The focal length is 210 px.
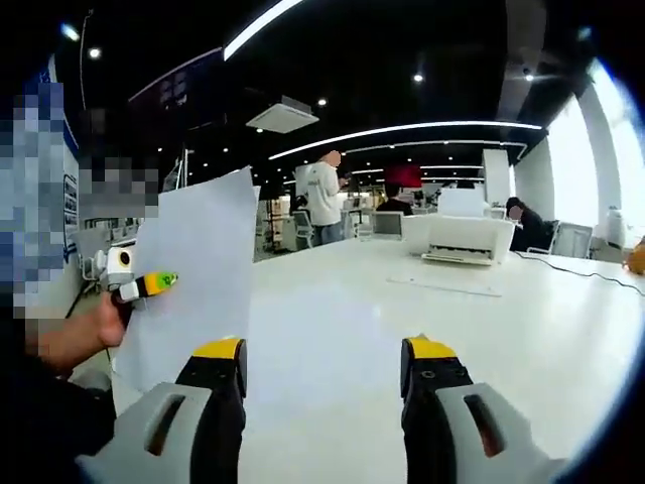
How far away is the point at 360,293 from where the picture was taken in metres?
0.426

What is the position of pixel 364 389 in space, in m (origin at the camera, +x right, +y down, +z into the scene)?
(0.042, 0.145, 0.175)

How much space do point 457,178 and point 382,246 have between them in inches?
220.30

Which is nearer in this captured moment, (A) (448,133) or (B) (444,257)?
(B) (444,257)

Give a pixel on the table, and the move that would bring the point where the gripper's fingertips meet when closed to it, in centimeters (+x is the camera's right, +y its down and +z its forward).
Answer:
[484,333], offset (22.5, 7.3, 9.7)

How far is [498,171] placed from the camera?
352.3cm

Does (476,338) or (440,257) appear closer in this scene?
(476,338)

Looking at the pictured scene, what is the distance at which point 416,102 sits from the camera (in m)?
2.744

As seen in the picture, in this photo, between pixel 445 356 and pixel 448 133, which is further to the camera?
pixel 448 133

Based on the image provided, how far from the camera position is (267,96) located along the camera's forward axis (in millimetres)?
2496

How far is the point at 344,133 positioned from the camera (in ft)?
13.341

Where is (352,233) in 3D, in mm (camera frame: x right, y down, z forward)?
(483, -197, 3492)

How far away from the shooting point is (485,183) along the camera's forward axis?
3822 mm

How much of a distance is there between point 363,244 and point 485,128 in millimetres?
4571

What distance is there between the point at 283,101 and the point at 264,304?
3.066 meters

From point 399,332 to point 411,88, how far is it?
11.500ft

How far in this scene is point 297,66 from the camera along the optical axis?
201.2 centimetres

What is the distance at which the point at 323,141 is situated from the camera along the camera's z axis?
4.334 m
